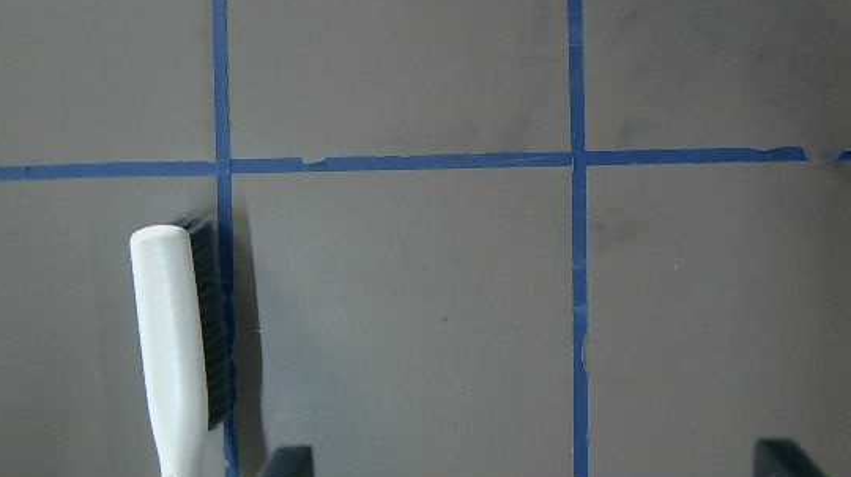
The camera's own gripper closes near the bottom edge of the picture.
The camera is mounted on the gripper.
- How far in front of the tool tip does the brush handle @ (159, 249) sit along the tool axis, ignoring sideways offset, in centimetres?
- 29.0 centimetres more.
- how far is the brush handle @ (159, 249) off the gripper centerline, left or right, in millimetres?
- Best guess: 208 millimetres to the left.
